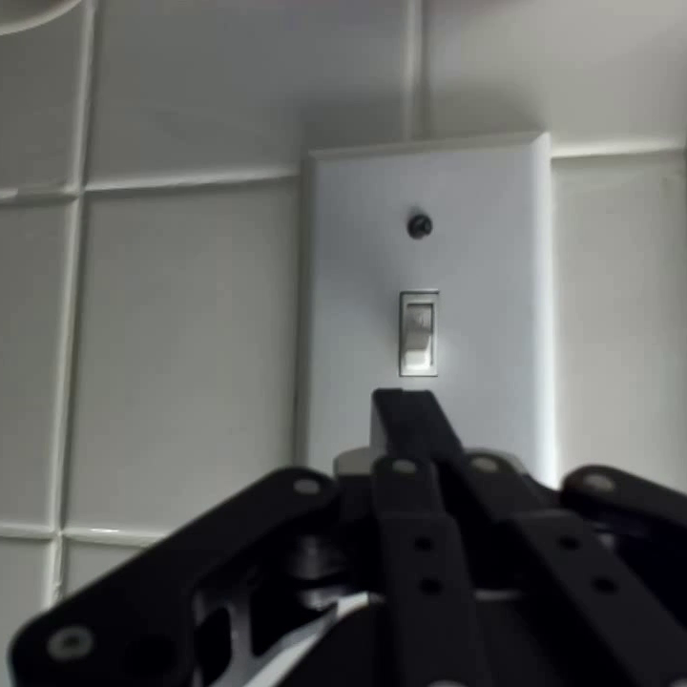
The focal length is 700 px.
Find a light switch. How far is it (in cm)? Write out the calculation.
Pixel: (419, 303)
Endpoints: (418, 293), (418, 375)
Size in the image = 375 − 293 = 82 px
Physical size ≈ 2.3 cm
Depth = focal length × physical size ÷ size in the image = 700 × 2.3 ÷ 82 = 19.6 cm
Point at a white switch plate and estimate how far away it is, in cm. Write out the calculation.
Pixel: (474, 179)
Endpoints: (304, 313), (549, 308)
Size in the image = √((549 − 304)² + (313 − 308)²) = 245 px
Physical size ≈ 6.6 cm
Depth = focal length × physical size ÷ size in the image = 700 × 6.6 ÷ 245 = 18.9 cm
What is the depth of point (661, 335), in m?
0.179
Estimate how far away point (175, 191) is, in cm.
22.2
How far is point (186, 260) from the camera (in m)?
0.218
